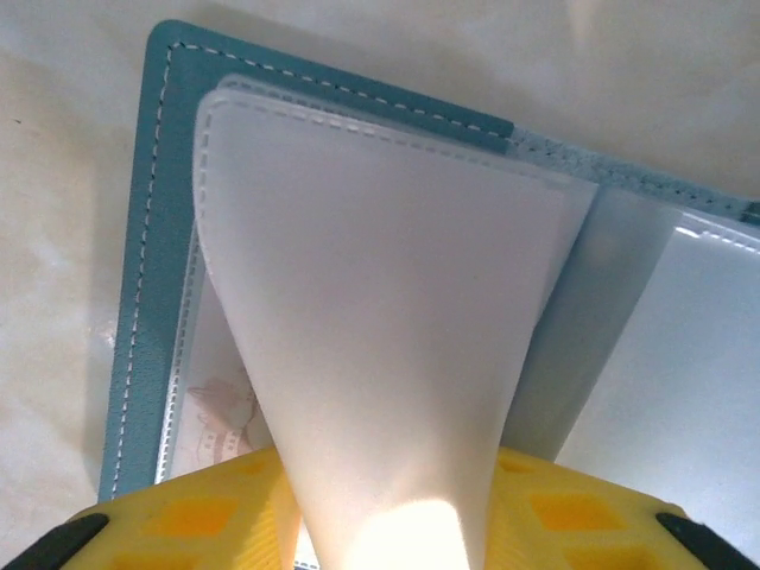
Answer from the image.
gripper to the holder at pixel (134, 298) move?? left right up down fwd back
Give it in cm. left by 4.8 centimetres, then up by 3.2 centimetres, then forward by 1.1 centimetres
